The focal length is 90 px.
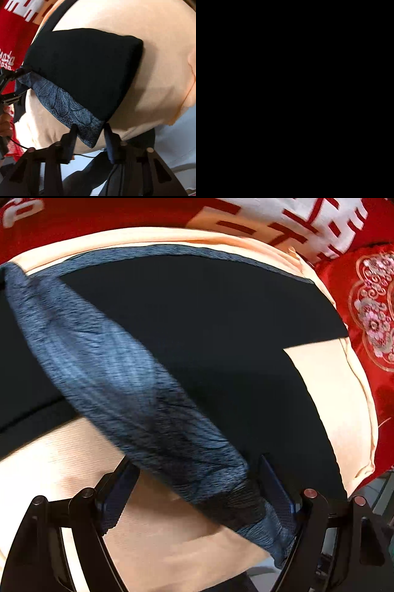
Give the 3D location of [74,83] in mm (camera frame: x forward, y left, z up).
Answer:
(121, 31, 19)

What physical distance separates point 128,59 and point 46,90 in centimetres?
13.5

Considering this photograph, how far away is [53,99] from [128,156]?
129 mm

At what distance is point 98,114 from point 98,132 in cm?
2.3

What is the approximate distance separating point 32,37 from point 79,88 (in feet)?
1.186

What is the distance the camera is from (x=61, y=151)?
65 millimetres

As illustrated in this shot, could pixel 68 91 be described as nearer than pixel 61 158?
No

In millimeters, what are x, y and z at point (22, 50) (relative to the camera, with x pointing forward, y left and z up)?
(269, 325, 216)

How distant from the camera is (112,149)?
0.227 ft

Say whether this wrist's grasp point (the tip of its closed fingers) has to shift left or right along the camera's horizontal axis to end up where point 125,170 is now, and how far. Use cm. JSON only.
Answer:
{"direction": "right", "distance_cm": 2.8}

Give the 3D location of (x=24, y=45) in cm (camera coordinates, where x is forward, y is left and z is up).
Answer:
(25.5, 30.5, 23.5)

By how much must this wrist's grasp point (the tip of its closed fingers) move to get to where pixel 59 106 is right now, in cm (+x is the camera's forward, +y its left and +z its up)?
(0.2, 4.8, 3.1)

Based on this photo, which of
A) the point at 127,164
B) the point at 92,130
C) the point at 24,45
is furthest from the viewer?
the point at 24,45

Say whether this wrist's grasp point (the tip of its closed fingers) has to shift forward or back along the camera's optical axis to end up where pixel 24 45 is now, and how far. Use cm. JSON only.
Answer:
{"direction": "forward", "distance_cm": 13.0}

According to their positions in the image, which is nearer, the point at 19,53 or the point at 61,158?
the point at 61,158

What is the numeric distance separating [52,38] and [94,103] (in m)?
0.163

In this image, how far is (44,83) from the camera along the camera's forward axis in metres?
0.147

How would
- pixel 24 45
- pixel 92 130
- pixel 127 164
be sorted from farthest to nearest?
pixel 24 45 → pixel 92 130 → pixel 127 164

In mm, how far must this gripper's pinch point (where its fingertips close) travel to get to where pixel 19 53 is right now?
442

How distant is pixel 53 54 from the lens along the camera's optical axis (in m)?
0.140

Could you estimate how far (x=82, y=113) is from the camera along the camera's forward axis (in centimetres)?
11.2

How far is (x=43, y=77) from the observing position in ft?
0.496

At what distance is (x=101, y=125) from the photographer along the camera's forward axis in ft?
0.345

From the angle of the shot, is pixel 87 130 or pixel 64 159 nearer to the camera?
pixel 64 159

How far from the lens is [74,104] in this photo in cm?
11.7

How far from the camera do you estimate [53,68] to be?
139 millimetres
